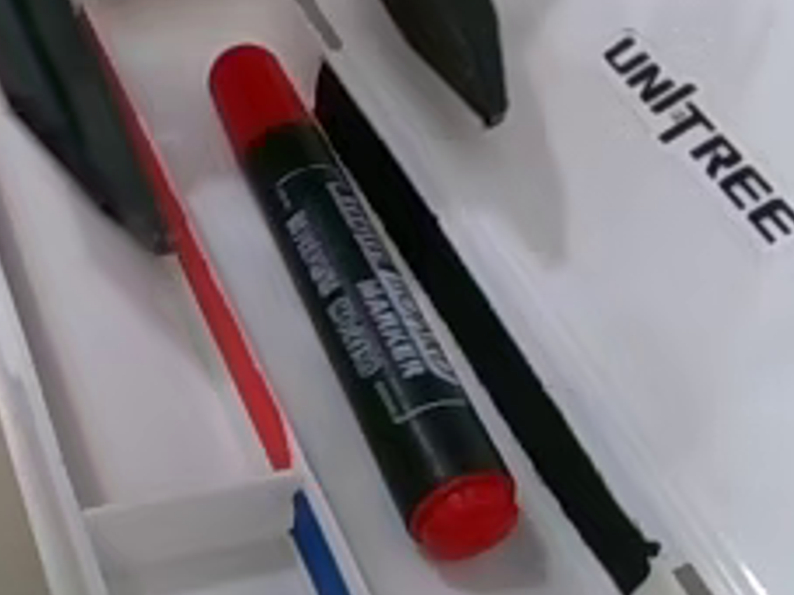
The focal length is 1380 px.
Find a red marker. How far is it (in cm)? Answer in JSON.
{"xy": [449, 477], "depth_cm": 21.8}
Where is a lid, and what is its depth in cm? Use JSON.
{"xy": [750, 71], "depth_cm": 24.2}
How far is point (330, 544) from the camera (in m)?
0.214
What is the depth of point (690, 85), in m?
0.249
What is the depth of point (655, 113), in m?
0.253
